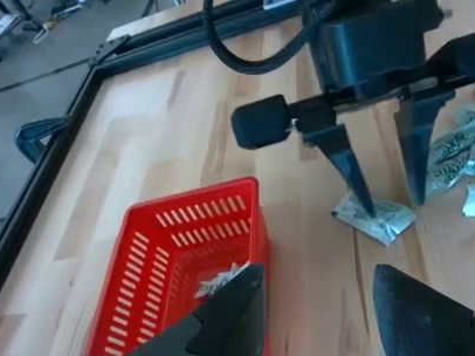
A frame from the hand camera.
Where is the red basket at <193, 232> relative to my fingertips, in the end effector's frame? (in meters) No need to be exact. You'd move 0.09 meters to the left, 0.07 meters down and 0.20 meters forward.
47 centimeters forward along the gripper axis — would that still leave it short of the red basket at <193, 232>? no
